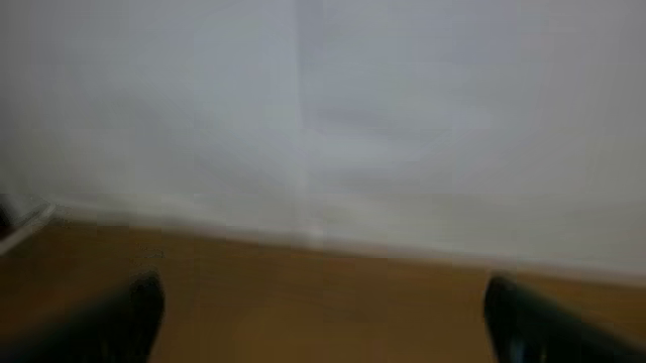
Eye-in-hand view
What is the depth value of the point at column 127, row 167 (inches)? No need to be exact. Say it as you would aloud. thirty-one inches
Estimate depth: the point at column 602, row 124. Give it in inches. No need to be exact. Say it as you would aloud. twenty inches
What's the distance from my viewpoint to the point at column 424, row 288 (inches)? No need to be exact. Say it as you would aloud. twenty-five inches
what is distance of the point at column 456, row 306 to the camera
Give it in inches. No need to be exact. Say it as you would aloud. twenty-three inches
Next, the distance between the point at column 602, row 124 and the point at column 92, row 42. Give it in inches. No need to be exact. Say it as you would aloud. thirty-six inches
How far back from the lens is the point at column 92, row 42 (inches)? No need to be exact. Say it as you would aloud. twenty-five inches
